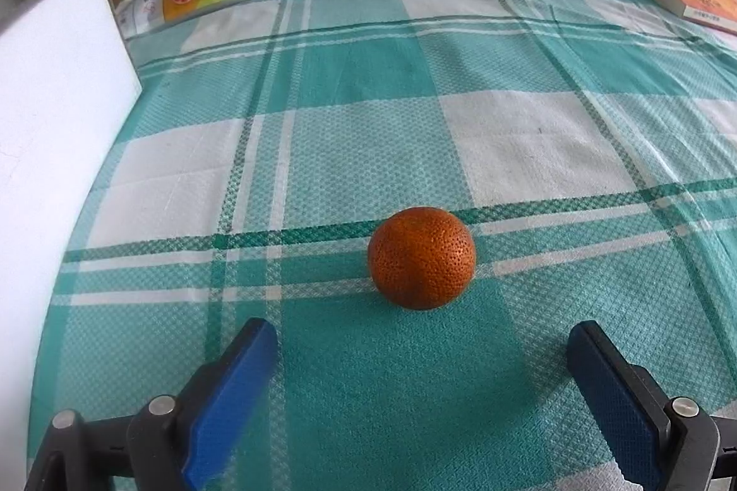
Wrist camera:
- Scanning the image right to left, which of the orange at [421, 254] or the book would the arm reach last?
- the orange
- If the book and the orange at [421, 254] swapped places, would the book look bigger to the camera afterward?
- yes
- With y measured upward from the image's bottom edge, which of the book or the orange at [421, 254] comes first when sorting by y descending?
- the book
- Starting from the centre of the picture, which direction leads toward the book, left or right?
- right
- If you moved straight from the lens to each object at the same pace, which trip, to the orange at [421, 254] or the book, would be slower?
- the book
